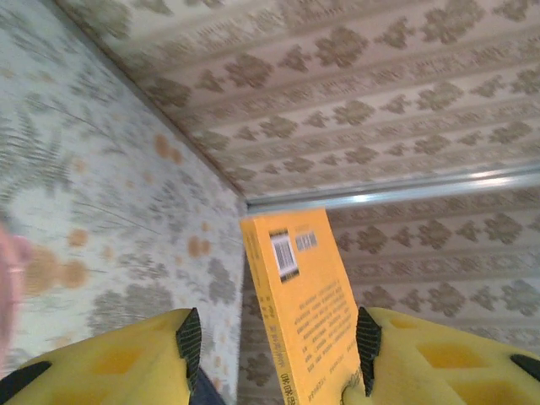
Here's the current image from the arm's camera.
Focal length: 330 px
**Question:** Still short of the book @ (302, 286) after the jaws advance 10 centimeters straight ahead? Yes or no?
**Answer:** Yes

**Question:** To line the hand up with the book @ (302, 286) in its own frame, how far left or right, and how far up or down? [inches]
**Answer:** 0.9 right; 4.2 down

